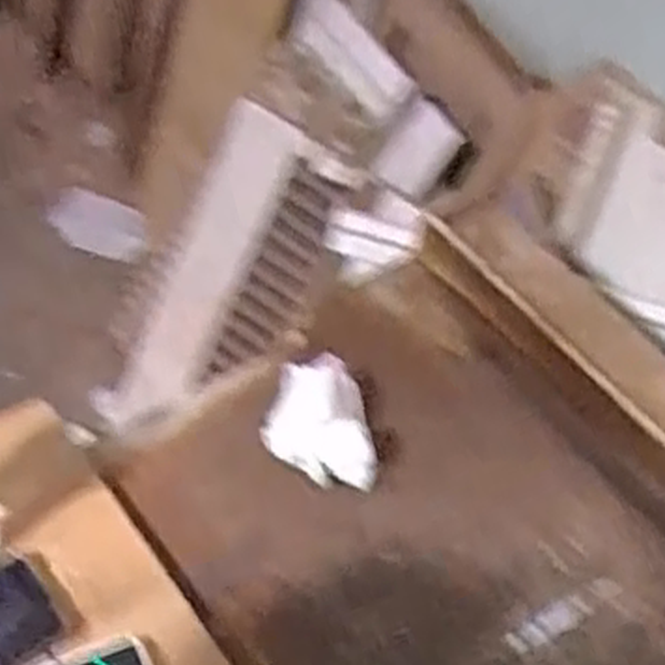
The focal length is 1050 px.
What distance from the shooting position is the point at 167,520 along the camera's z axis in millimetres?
812

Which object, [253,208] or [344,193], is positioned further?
[253,208]

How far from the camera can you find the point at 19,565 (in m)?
0.73

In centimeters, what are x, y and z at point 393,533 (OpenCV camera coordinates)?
(4.7, 15.7, 81.0)

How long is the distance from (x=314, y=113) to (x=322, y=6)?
154 millimetres

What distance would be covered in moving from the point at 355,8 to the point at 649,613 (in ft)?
3.16

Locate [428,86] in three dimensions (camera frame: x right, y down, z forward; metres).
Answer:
(0.126, -0.319, 1.413)

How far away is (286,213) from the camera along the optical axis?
4.622ft

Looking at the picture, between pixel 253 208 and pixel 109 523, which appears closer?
pixel 109 523

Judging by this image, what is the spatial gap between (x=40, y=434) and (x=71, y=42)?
3.418ft

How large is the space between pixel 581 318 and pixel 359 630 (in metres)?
0.33

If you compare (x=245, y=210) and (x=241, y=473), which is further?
(x=245, y=210)

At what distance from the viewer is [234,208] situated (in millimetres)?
1560

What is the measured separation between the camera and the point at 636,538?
2.593 feet

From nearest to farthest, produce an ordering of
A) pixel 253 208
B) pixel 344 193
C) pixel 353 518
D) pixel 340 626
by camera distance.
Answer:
pixel 340 626 → pixel 353 518 → pixel 344 193 → pixel 253 208

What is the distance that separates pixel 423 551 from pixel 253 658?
0.16 m

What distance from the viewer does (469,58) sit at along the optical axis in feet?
4.31

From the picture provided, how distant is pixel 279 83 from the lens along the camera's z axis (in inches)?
57.34

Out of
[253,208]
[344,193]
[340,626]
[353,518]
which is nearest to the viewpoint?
[340,626]

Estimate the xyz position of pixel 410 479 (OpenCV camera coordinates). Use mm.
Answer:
(63, 119, 846)

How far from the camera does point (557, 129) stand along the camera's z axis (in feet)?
4.33

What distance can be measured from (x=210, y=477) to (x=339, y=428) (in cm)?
11.1

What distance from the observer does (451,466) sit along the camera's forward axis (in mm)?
856
